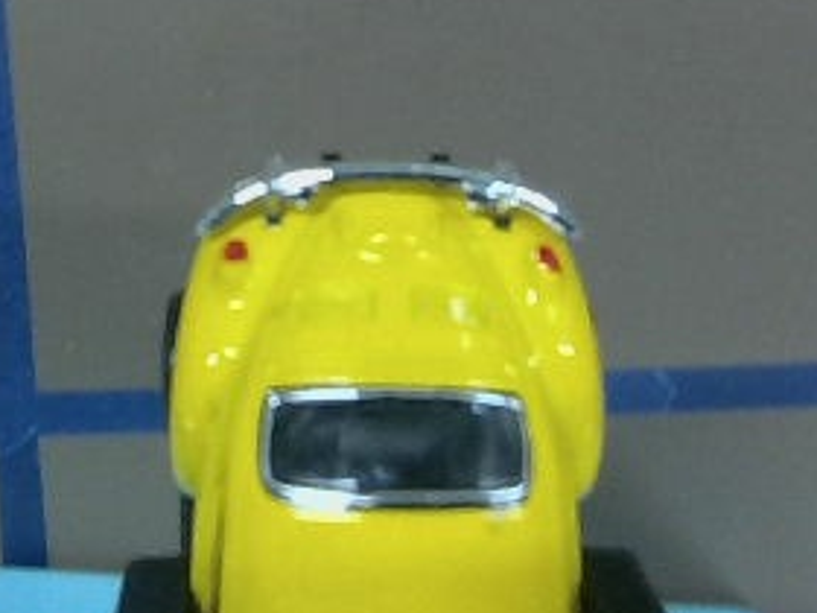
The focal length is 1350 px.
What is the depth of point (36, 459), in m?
0.28
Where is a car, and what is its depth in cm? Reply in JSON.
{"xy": [383, 363], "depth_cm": 14.1}
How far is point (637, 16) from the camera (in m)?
0.27
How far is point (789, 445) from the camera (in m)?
0.28
